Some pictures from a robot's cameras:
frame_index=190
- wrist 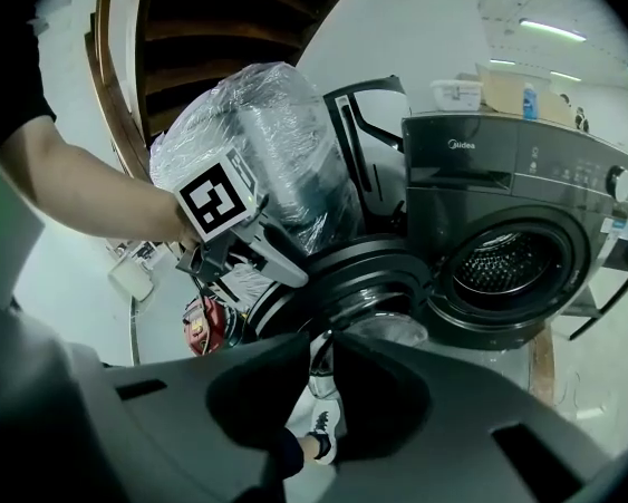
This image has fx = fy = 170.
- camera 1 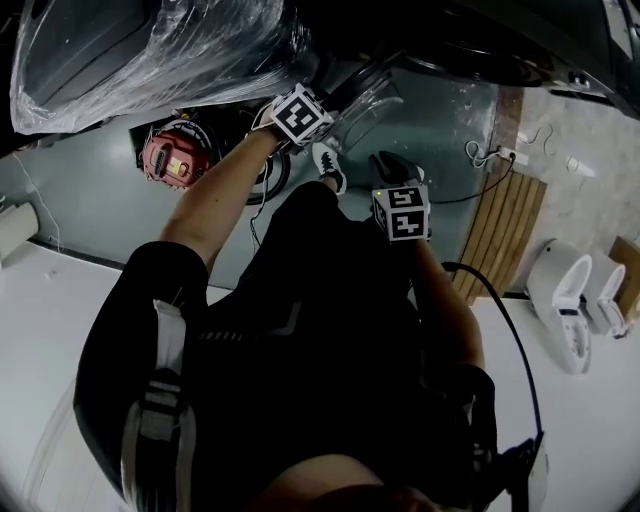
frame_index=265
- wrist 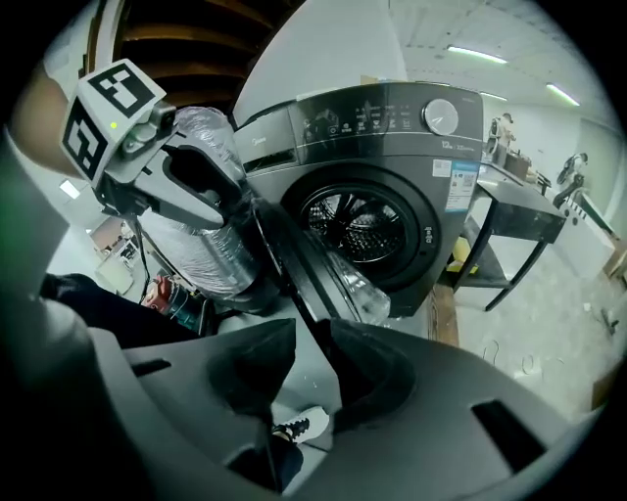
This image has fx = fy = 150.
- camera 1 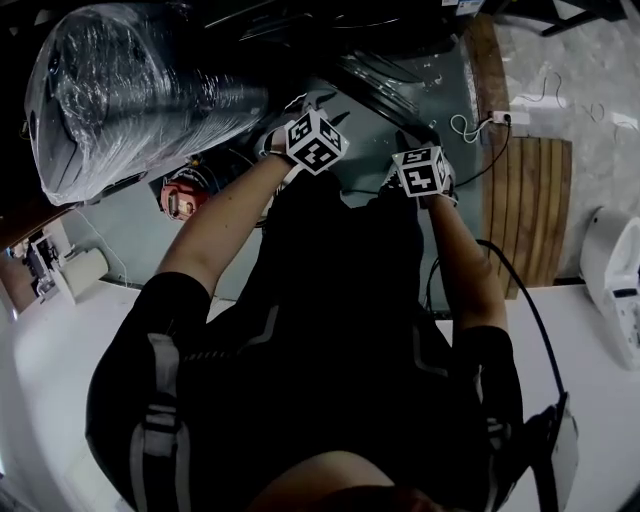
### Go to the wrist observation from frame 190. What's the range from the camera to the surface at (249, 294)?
664 mm

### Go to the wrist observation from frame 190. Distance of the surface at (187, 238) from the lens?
194 mm

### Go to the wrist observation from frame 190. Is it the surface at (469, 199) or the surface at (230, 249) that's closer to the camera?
the surface at (230, 249)

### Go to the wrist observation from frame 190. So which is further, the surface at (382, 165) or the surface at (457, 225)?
the surface at (382, 165)

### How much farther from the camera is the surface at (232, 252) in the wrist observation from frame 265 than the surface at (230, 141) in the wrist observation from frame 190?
327 mm

